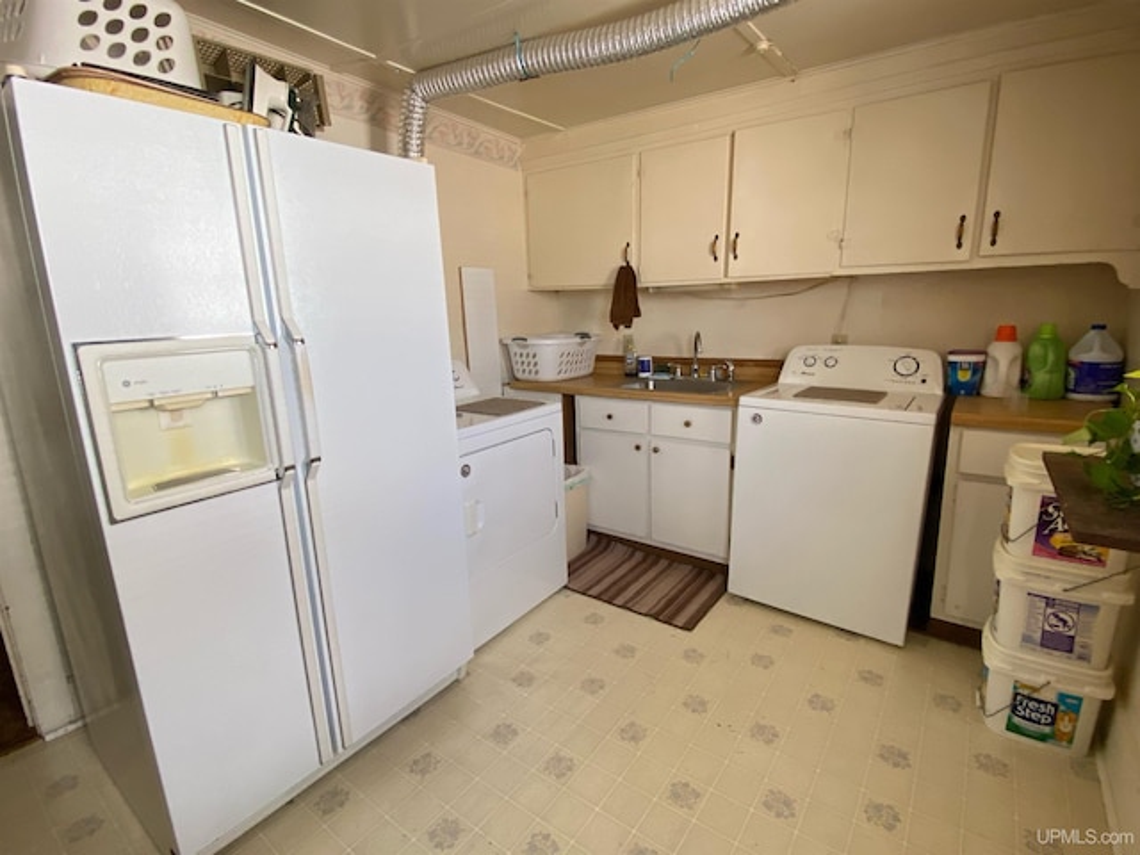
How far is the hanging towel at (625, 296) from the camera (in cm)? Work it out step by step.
Opposite edges: (625, 262), (625, 328)
True size ~ 34.5 cm
Size in the image = 328 - 262 = 66 px
Focal length ~ 560 px
Depth = focal length * true size / size in the image = 560 * 34.5 / 66 = 292.7 cm
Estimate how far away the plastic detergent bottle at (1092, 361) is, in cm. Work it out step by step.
Opposite edges: (1096, 323), (1096, 399)
True size ~ 27.6 cm
Size in the image = 399 - 323 = 76 px
Depth = focal length * true size / size in the image = 560 * 27.6 / 76 = 203.4 cm
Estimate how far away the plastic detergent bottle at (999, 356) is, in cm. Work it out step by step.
Opposite edges: (1009, 323), (998, 398)
True size ~ 29.8 cm
Size in the image = sqrt((1009 - 998)**2 + (398 - 323)**2) = 76 px
Depth = focal length * true size / size in the image = 560 * 29.8 / 76 = 219.6 cm
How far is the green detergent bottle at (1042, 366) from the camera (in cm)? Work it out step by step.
Opposite edges: (1045, 323), (1044, 400)
True size ~ 29.2 cm
Size in the image = sqrt((1045 - 1044)**2 + (400 - 323)**2) = 77 px
Depth = focal length * true size / size in the image = 560 * 29.2 / 77 = 212.4 cm
